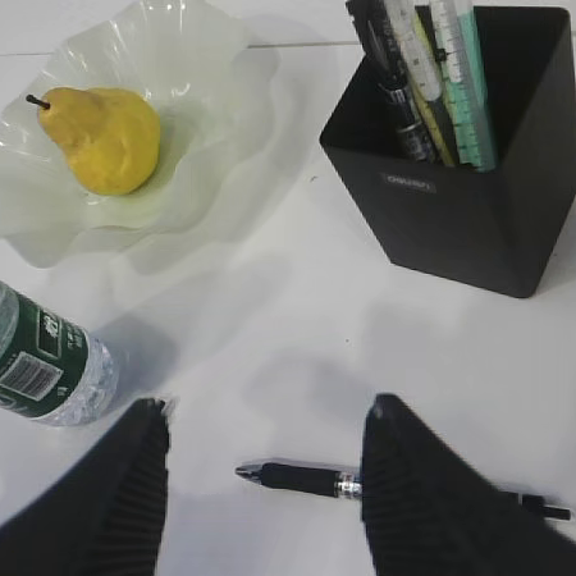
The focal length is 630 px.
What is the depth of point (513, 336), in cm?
28.4
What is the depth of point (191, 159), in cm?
38.9
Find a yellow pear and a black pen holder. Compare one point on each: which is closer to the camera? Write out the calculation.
Yellow pear: at (103, 140), depth ≈ 41.1 cm
Black pen holder: at (480, 204), depth ≈ 22.8 cm
Depths: 22.8 < 41.1
Closer: black pen holder
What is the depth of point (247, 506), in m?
0.31
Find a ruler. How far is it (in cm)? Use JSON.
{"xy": [465, 78], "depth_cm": 25.4}
